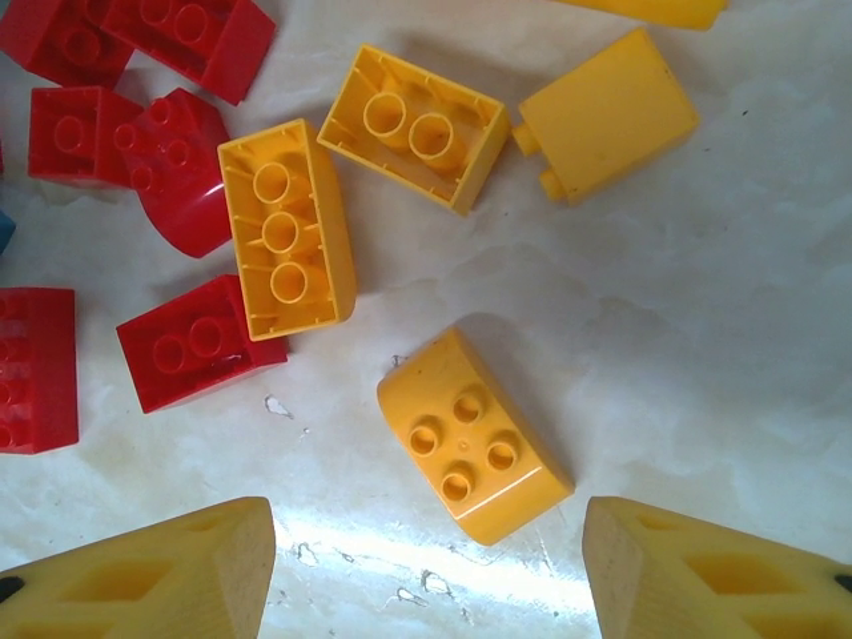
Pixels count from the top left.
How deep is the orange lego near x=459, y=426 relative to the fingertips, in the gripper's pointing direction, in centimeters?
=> 5.4 centimetres.
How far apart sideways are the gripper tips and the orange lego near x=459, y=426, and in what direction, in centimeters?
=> Right by 0.9 centimetres.
